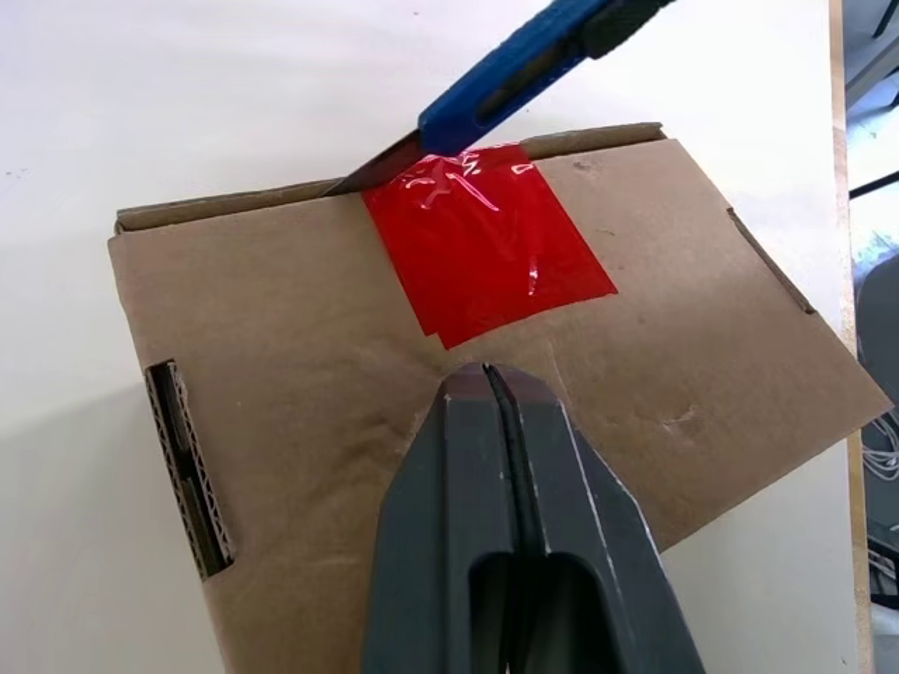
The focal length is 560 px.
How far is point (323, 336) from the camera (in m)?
0.102
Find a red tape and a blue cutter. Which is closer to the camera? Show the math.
Red tape: pixel (488, 253), depth ≈ 11.9 cm
Blue cutter: pixel (572, 31), depth ≈ 9.1 cm
Depths: 9.1 < 11.9
Closer: blue cutter
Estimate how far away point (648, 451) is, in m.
0.104
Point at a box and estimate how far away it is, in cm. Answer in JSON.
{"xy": [295, 372], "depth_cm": 9.7}
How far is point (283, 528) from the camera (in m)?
0.083
